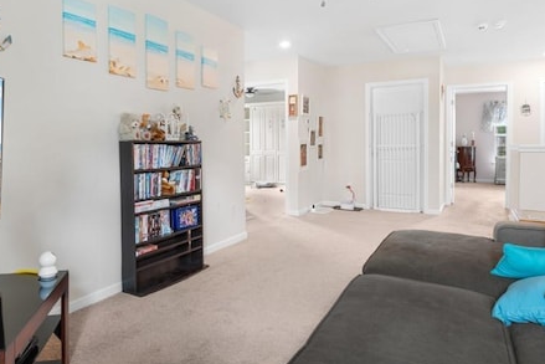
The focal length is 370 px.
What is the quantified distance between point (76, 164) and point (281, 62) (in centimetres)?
413

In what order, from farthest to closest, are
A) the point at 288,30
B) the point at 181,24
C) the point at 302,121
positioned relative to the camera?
the point at 302,121
the point at 288,30
the point at 181,24

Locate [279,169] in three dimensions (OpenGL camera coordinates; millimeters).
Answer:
(156, 343, -9571)

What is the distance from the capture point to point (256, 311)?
8.82 feet

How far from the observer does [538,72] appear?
6497mm

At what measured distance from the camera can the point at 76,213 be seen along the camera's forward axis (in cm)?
253

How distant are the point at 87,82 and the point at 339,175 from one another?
5160 millimetres

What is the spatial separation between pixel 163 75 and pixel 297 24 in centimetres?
187

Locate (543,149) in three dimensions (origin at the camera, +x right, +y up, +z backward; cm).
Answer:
(326, 42, -488)

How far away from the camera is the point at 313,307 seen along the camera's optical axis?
2791 mm

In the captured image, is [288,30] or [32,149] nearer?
[32,149]

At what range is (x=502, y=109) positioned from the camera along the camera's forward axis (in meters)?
10.2

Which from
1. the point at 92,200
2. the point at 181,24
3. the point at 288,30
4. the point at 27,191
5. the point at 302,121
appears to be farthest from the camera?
the point at 302,121

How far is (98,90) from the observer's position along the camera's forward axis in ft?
8.59

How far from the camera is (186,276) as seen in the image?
3.27m

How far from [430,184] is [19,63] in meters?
5.95

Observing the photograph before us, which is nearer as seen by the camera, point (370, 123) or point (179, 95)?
point (179, 95)

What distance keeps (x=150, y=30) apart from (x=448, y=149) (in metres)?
5.92

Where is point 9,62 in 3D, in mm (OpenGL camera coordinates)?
(-1607, 725, -2016)

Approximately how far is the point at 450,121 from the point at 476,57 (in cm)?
129

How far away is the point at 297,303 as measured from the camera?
284 centimetres

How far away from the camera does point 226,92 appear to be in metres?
4.12

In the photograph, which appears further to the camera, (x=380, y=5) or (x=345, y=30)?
(x=345, y=30)
